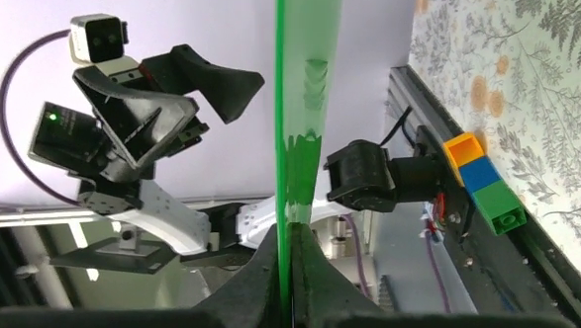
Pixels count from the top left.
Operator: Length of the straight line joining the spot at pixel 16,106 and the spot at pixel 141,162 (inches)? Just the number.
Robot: 24.5
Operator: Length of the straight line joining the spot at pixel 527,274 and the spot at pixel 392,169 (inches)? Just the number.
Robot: 8.7
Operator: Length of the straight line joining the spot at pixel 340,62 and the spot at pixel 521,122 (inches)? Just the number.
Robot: 18.2
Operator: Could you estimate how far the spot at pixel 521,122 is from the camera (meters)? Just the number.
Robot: 0.394
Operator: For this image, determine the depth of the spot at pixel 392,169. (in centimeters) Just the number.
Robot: 57.3
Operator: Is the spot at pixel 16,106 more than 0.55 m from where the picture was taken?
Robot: yes
